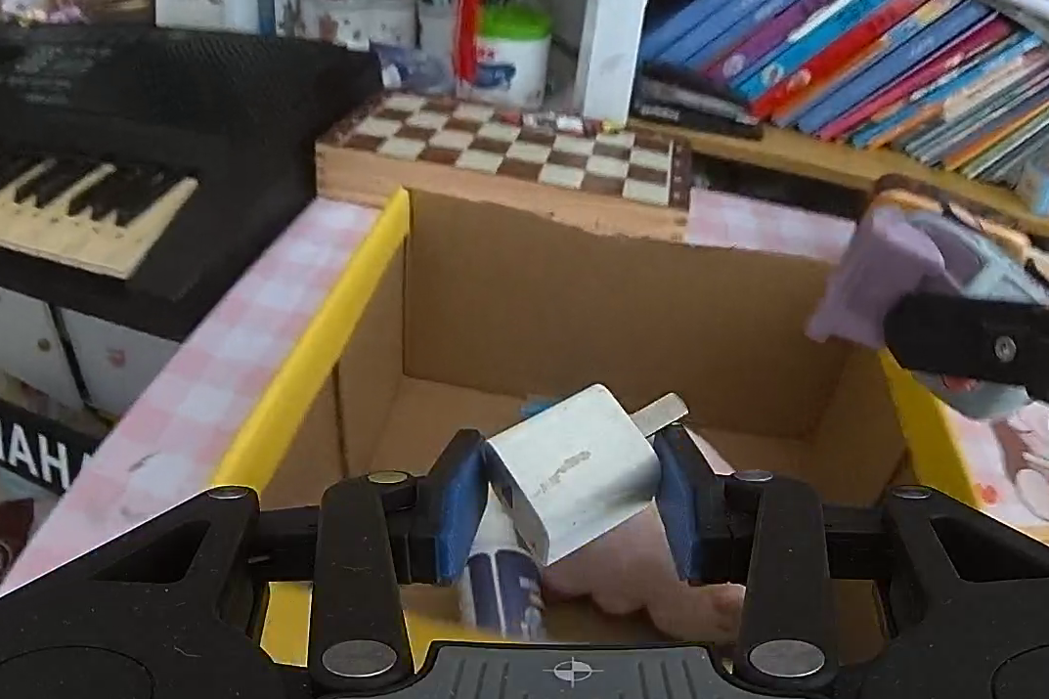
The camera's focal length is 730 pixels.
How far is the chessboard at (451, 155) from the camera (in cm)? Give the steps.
Real size ≈ 28.1 cm
Edges: (320, 141), (689, 183)
Apparent size = sqrt((689 - 320)^2 + (183 - 141)^2) = 371 px
Distance = focal length * real size / apparent size = 730 * 28.1 / 371 = 55.3 cm
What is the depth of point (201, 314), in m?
0.42
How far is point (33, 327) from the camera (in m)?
0.94
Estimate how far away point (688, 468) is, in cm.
11.5
